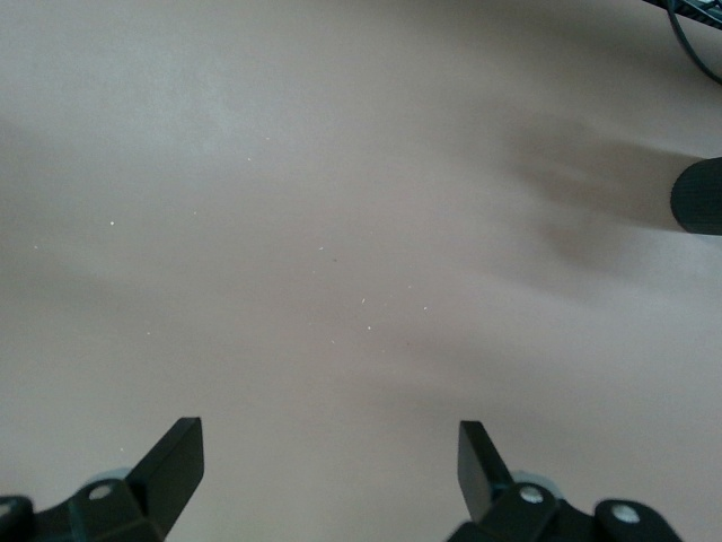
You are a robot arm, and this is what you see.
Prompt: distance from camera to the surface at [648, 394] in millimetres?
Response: 599 mm.

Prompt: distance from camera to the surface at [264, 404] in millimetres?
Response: 589 mm.

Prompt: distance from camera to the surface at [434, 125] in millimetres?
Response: 542 mm.

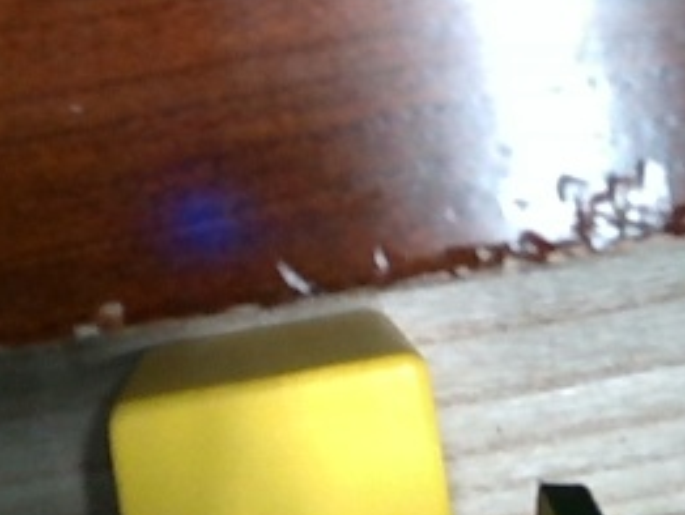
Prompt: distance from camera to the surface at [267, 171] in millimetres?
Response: 113 mm.

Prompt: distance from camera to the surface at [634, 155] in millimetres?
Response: 117 mm.

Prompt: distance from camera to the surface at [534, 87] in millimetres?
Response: 115 mm.

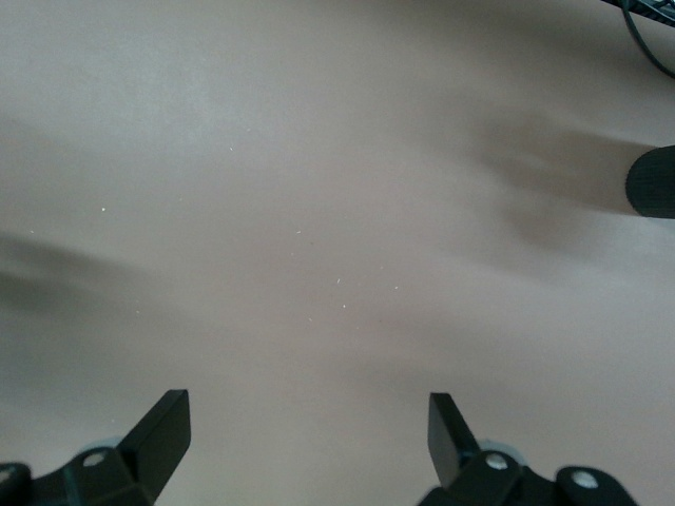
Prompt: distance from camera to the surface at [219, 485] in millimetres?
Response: 612 mm.

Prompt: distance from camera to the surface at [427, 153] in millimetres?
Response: 548 mm.

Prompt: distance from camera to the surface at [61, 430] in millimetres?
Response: 594 mm.

